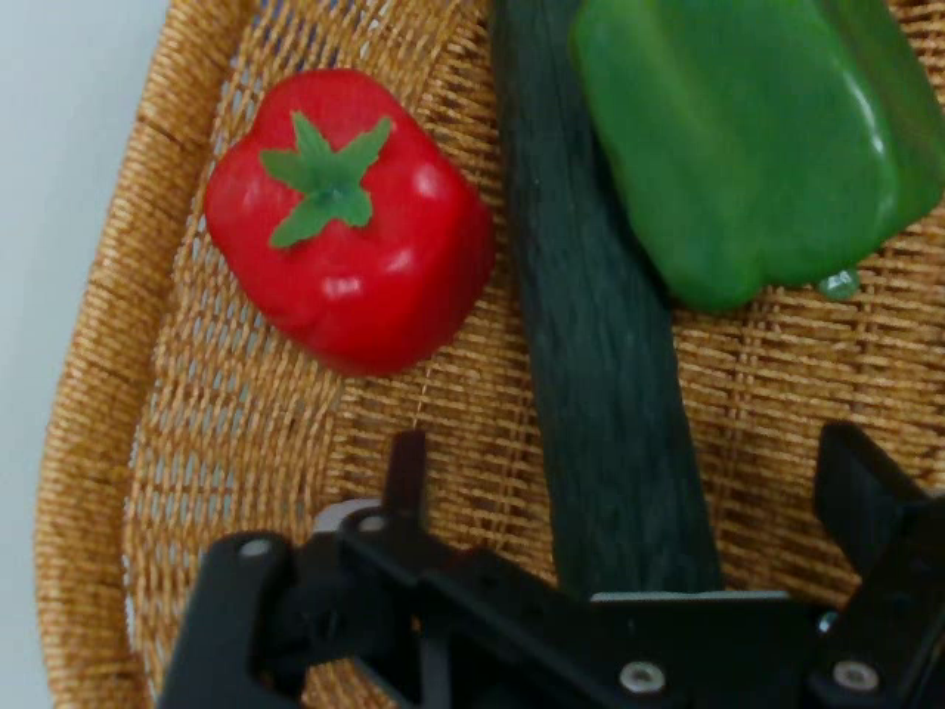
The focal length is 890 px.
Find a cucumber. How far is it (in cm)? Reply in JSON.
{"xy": [631, 531], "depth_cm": 19.6}
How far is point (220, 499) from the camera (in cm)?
26.5
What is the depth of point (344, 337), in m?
0.225
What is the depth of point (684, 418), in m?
0.210
